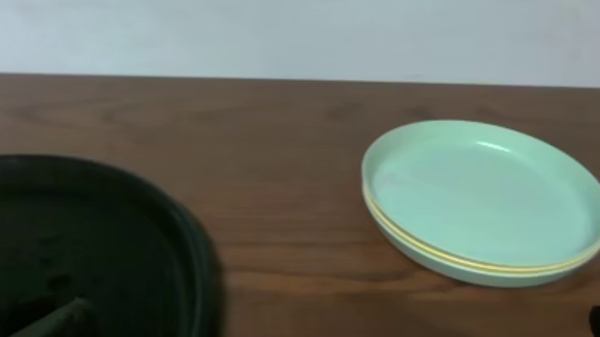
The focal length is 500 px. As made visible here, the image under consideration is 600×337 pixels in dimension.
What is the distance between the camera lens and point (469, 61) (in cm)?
59.6

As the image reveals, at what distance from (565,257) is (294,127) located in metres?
0.281

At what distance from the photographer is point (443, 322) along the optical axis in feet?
0.989

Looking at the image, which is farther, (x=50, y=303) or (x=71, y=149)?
(x=71, y=149)

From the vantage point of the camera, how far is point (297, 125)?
51.8cm

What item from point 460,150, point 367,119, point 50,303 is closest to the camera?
point 50,303

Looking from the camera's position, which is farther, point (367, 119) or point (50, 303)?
point (367, 119)

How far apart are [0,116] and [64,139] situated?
0.319 ft

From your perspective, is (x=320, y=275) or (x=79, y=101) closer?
(x=320, y=275)

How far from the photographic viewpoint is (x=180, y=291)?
0.322 metres

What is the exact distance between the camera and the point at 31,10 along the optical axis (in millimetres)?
591

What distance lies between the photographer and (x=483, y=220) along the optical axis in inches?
14.57

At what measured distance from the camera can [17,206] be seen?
1.319 ft

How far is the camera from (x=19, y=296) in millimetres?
326

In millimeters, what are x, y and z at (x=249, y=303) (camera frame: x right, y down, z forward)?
(-30, 84, 317)

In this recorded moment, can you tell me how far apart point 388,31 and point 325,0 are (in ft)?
0.273

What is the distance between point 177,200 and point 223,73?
0.251 m

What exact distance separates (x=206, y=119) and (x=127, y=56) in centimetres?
16.3

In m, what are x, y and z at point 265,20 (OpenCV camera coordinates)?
(-0.040, -0.172, 0.582)

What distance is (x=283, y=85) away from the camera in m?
0.603

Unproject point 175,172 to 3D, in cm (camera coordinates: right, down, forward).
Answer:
(-10.7, 0.3, 44.7)

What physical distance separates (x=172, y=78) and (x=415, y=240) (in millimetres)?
405

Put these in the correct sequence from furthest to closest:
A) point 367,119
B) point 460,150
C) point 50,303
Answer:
1. point 367,119
2. point 460,150
3. point 50,303
